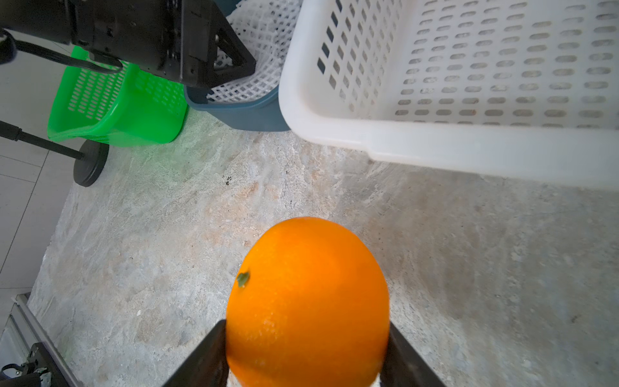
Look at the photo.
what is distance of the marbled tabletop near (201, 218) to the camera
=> approximately 29.6 cm
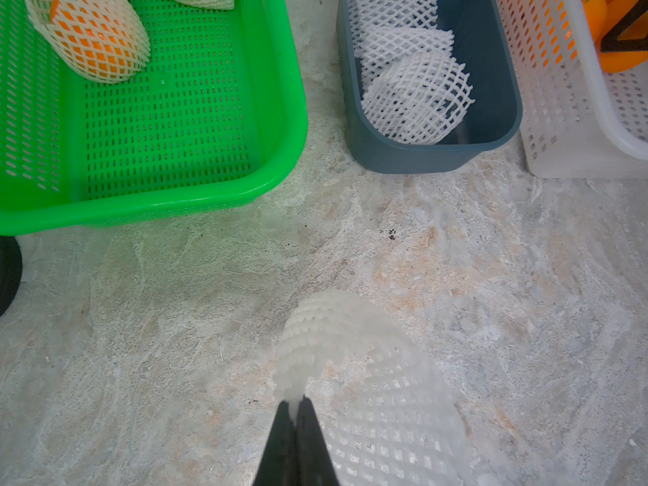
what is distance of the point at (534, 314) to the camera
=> approximately 30.3 cm
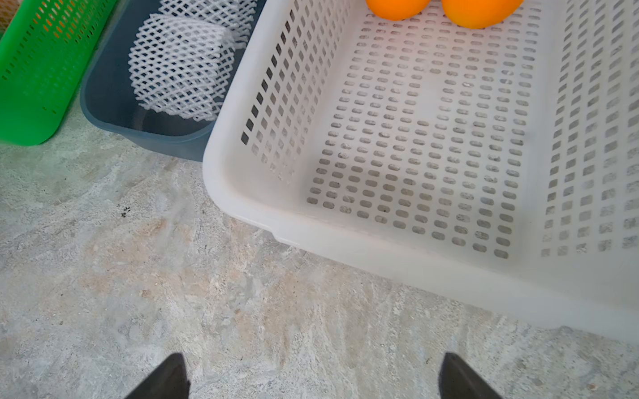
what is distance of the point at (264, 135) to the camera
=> approximately 22.7 cm
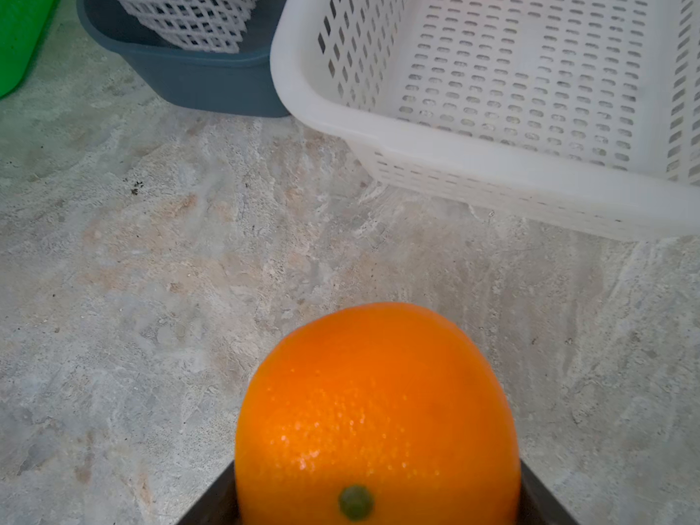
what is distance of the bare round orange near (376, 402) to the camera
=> approximately 6.7 cm
